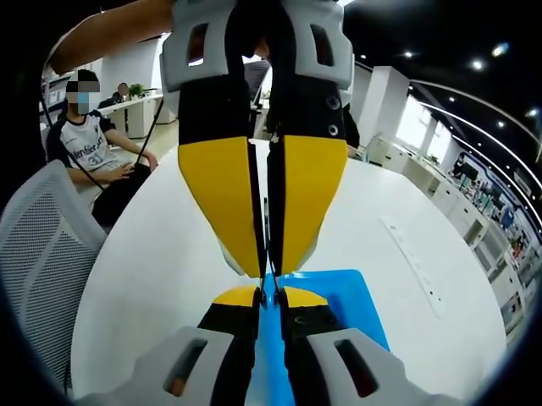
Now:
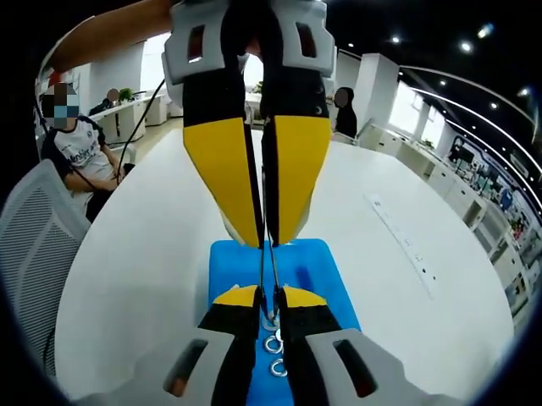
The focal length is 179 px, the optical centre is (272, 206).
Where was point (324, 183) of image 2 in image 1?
[345, 205]
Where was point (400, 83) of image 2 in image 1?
[410, 97]
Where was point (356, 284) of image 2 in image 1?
[377, 306]
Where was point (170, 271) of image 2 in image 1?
[207, 296]
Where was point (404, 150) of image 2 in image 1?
[410, 165]
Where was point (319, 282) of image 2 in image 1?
[351, 307]
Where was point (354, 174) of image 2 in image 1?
[370, 196]
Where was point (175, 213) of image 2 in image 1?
[205, 233]
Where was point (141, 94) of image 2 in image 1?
[152, 91]
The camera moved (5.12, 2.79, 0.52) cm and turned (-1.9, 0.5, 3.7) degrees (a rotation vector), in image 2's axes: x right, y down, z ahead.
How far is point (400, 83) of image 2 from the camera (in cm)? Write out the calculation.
Same point in image 1: (410, 97)
Lens distortion: too large to triangulate
Estimated depth ~ 285.1 cm
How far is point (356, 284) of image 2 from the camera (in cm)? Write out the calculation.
Same point in image 1: (377, 306)
Lens distortion: too large to triangulate
Estimated depth ~ 20.6 cm
